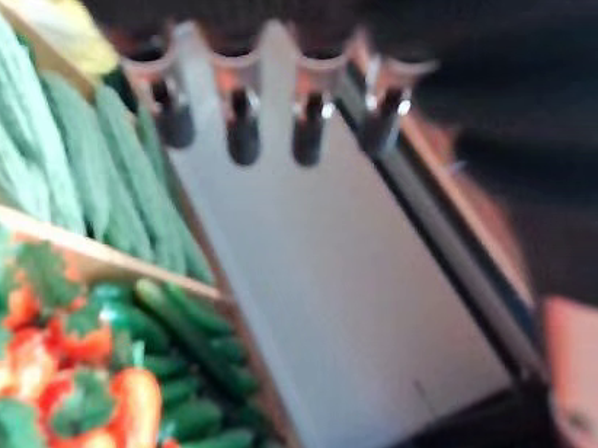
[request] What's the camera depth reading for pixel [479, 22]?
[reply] Its depth is about 2.4 inches.
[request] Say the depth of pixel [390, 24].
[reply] It's 2.6 inches away.
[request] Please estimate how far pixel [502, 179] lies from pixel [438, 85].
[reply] 0.9 inches
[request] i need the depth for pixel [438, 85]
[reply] Close to 2.9 inches.
